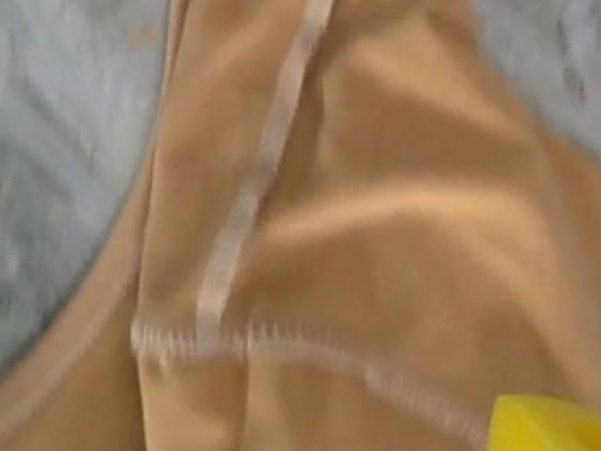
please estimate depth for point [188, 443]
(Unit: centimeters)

22.7 centimeters.

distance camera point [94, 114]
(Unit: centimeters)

21.7 centimeters.

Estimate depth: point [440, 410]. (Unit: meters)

0.247 meters.

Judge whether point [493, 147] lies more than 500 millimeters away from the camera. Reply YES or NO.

NO.

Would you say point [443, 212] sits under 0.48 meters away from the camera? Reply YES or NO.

YES.

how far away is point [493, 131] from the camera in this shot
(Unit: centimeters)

23.2 centimeters.

